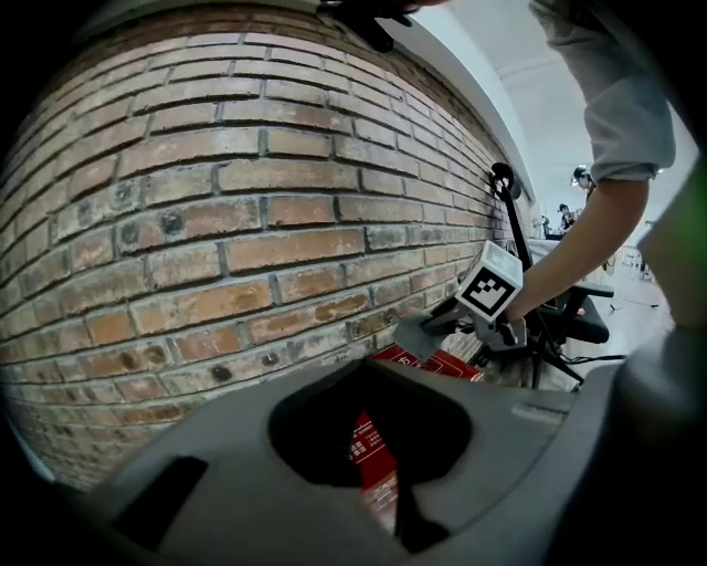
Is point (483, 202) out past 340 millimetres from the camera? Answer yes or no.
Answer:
Yes.
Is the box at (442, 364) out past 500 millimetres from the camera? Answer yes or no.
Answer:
No.
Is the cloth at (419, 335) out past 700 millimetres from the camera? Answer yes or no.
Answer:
No.
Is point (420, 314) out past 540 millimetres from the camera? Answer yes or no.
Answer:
No.
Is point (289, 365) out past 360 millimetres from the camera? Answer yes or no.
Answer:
No.
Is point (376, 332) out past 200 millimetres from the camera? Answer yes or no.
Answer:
Yes.
